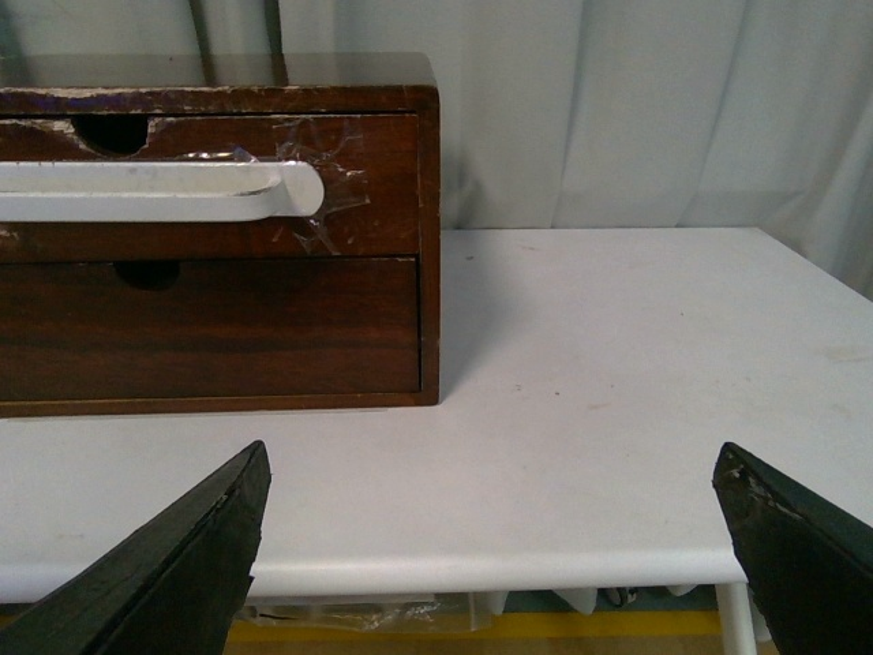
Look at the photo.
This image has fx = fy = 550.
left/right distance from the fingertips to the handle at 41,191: left: 219 millimeters
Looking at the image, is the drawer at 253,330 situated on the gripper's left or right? left
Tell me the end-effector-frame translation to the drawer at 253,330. left: 127 millimeters, down: 104 millimeters, forward: 227 millimeters
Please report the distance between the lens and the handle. 287 millimeters
